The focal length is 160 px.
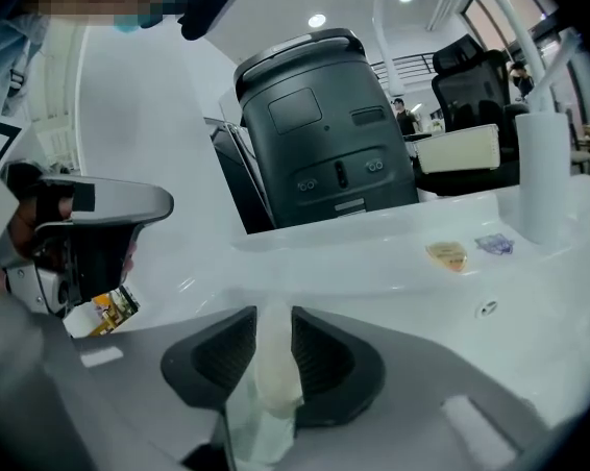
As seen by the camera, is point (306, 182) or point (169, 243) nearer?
point (169, 243)

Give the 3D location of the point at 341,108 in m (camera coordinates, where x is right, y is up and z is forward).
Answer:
(0.149, 0.381, 0.392)

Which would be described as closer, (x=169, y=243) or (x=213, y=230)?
(x=169, y=243)

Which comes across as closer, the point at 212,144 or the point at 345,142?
the point at 212,144

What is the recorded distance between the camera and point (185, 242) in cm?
20.8

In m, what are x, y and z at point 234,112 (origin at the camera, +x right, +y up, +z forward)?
(-0.666, 1.404, 1.412)

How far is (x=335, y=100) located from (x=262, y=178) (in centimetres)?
36.3

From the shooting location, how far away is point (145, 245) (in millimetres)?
154

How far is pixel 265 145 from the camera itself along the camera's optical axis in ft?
1.59

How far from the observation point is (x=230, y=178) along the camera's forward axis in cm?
65.8

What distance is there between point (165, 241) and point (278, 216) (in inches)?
16.68

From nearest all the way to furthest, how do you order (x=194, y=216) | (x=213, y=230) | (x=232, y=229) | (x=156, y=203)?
(x=156, y=203) → (x=194, y=216) → (x=213, y=230) → (x=232, y=229)

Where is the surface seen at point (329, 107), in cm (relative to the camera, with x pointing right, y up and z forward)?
(11.4, 38.6, 39.5)

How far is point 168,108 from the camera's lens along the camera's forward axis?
0.584 ft

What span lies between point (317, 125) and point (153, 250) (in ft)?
1.68

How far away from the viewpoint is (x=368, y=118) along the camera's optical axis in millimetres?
395

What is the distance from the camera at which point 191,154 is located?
227 mm

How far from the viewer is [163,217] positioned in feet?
0.32

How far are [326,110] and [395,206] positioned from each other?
376 millimetres

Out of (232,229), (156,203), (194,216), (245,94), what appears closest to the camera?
(156,203)

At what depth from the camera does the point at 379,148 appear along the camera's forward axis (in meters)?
0.42

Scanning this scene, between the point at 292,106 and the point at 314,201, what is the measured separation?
1.035ft

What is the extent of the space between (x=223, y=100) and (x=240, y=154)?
1.47 meters
